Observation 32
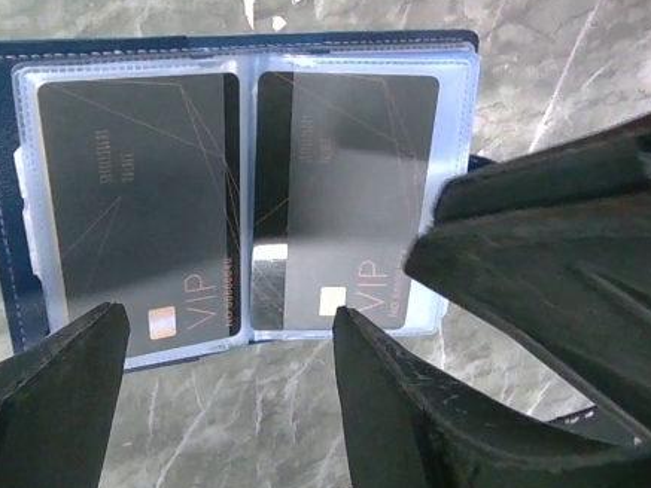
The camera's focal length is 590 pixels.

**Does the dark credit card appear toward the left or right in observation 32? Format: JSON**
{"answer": "left"}

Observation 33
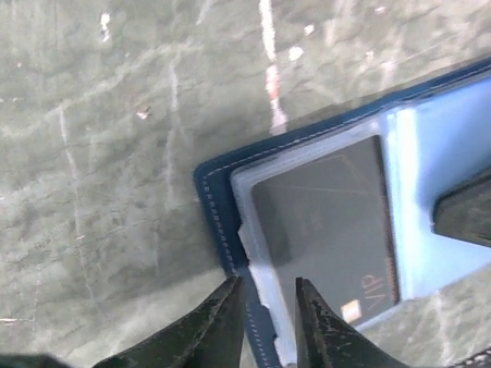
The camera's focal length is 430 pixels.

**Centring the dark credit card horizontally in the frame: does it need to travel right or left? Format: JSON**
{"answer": "left"}

